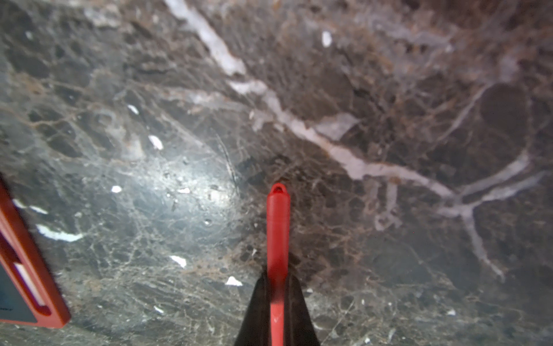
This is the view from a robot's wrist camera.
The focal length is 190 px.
(1) How far does the camera sit from point (139,74)? In millimeters, please.
Solution: 66
(2) Work out how far point (377,312) is from the camera's viewpoint. In millimeters, please.
Solution: 100
(3) Next: depth of point (248,250) minus depth of point (86,20). In millimeters, please.
Solution: 30
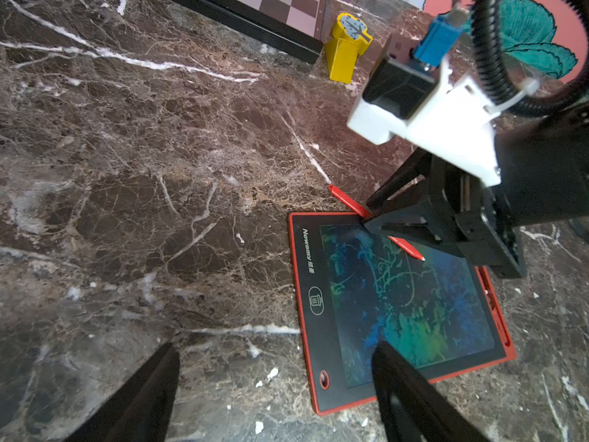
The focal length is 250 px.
(4) How far does the camera sit from point (348,48)? In millimeters, please.
Solution: 292
(5) Work out how far point (416,375) is from the camera's viewpoint. In millimeters, please.
Solution: 79
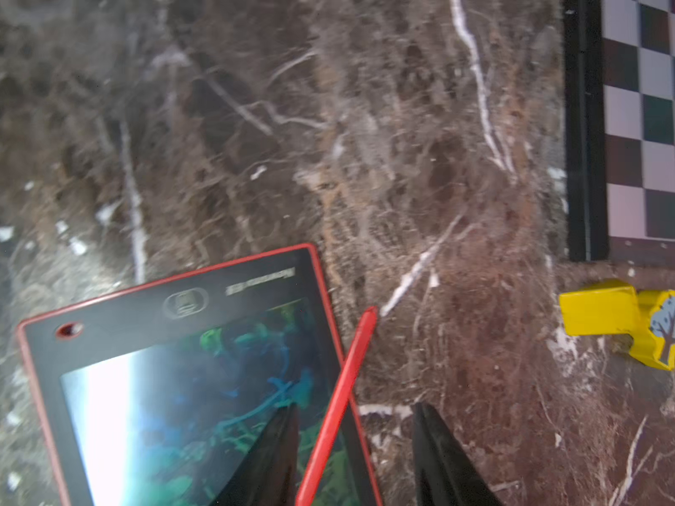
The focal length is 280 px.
(6) How far does the camera sit from point (345,19)? In millimeters, please.
Solution: 190
(7) Work out how far point (288,306) is from the camera's viewpoint. In millimeters, please.
Solution: 164
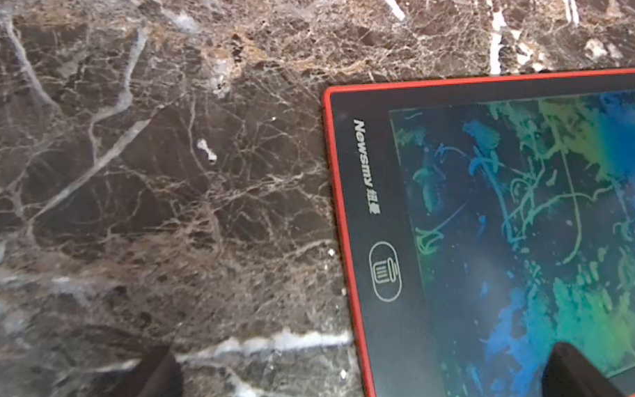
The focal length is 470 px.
(8) How far does the camera sit from point (416,111)? In millimeters, please.
Solution: 201
(9) Work out how far point (148,44) is from the camera's viewpoint. In millimeters, please.
Solution: 177
